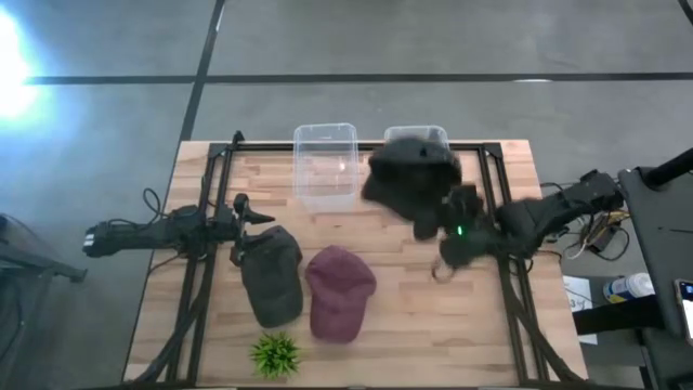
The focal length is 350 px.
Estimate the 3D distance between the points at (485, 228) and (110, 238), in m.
0.88
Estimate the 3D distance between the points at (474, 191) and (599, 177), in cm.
21.8
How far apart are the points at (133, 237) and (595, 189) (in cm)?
101.4
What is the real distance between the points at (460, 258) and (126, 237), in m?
0.79
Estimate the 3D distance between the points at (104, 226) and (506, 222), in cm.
92.1
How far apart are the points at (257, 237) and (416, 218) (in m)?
0.41
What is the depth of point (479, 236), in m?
0.60
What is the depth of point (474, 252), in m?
0.60
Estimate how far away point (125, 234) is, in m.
0.85
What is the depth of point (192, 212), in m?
0.79
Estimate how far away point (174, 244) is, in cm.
85.3
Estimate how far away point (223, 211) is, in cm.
81.5
